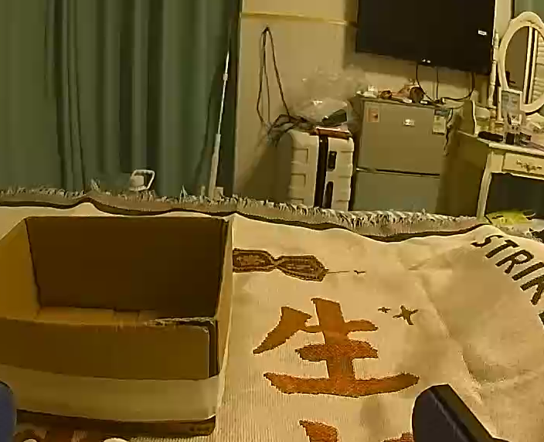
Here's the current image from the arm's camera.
<question>In this image, which is closer: point x=32, y=103 or point x=235, y=371?
[A] point x=235, y=371
[B] point x=32, y=103</question>
<answer>[A]</answer>
<question>Please report the distance between the lens and point x=9, y=13.
[A] 8 feet
[B] 11 feet
[C] 5 feet
[D] 4 feet</question>
<answer>[C]</answer>
<question>What's the z-distance of point x=125, y=164 from the camera?
[A] 12 feet
[B] 8 feet</question>
<answer>[B]</answer>
<question>Depth reading at point x=132, y=76?
[A] 7 feet
[B] 16 feet
[C] 5 feet
[D] 11 feet</question>
<answer>[A]</answer>
<question>what's the real distance point x=9, y=13 to point x=235, y=371
[A] 3 feet
[B] 6 feet</question>
<answer>[B]</answer>
